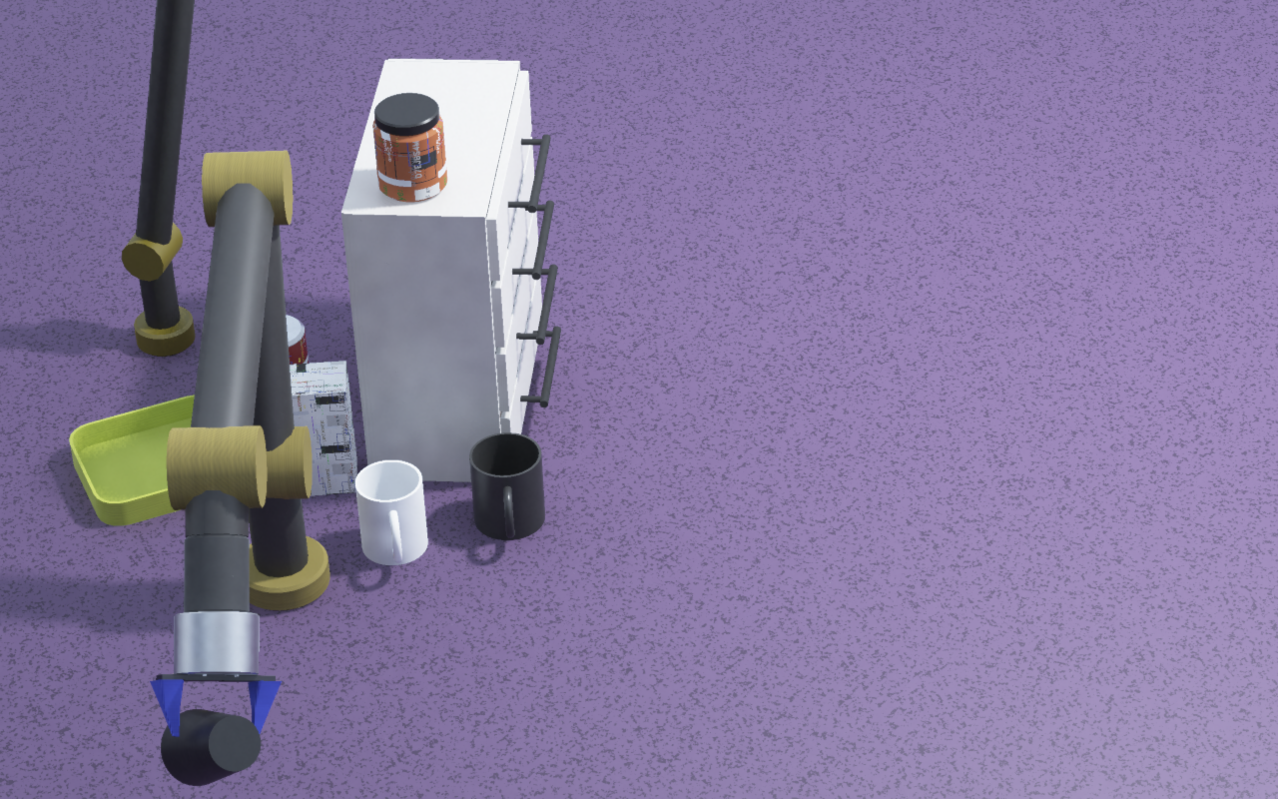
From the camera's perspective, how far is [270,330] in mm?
3397

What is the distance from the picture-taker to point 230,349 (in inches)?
123.85

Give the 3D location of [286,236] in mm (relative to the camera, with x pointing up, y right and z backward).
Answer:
(224, -485, -4173)

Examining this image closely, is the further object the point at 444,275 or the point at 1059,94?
the point at 1059,94

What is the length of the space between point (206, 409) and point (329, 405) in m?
0.553

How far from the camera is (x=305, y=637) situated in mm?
3510

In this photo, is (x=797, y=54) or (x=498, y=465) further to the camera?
(x=797, y=54)

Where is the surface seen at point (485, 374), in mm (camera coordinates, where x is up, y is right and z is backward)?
(30, -183, -3627)

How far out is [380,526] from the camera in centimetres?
357.4

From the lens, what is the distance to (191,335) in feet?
13.005

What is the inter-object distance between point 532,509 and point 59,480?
604mm

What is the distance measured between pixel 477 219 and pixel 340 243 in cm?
69.9

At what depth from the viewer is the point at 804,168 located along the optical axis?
4.272 metres

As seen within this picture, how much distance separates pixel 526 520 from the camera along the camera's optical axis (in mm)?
3629

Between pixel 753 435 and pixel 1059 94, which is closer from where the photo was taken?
pixel 753 435

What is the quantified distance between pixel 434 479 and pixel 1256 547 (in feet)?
3.259

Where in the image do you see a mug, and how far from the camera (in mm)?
(391, 512), 3553 mm

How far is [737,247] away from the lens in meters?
4.121
